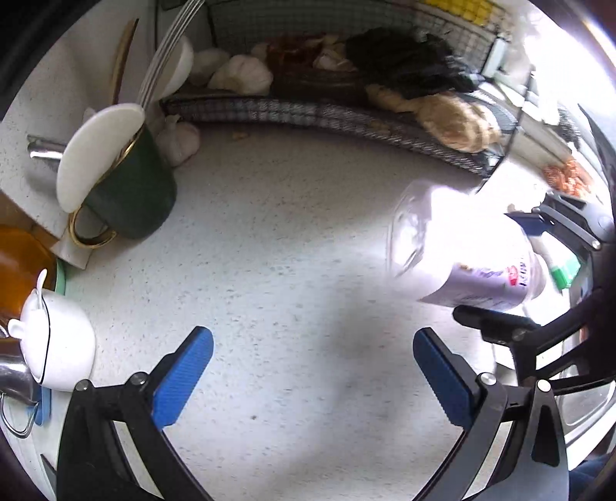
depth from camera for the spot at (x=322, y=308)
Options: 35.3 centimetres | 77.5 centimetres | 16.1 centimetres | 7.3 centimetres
16.1 centimetres

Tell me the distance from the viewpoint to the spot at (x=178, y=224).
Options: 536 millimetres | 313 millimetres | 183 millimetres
183 millimetres

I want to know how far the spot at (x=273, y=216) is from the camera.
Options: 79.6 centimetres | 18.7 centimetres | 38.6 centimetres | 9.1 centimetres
18.7 centimetres

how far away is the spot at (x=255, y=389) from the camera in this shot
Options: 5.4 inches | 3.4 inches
5.4 inches

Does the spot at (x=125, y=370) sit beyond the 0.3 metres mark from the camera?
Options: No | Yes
No

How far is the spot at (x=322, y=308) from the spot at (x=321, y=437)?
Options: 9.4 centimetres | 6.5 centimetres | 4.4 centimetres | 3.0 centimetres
9.4 centimetres

